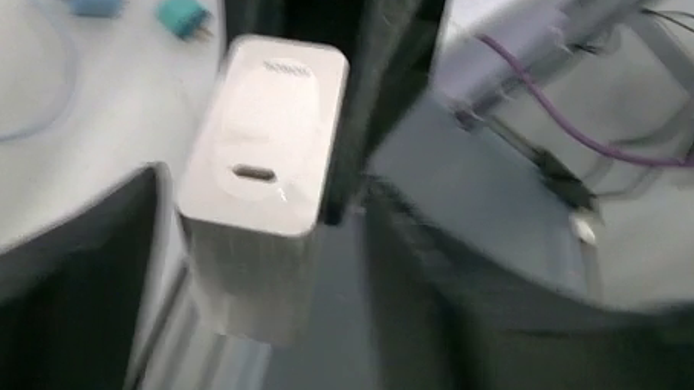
Could you estimate how far the white charger block at 251,188 is from the fingertips of the gripper? Use a full sentence. The straight-line distance between the gripper tips and the white charger block at 251,188 is 0.026 m.
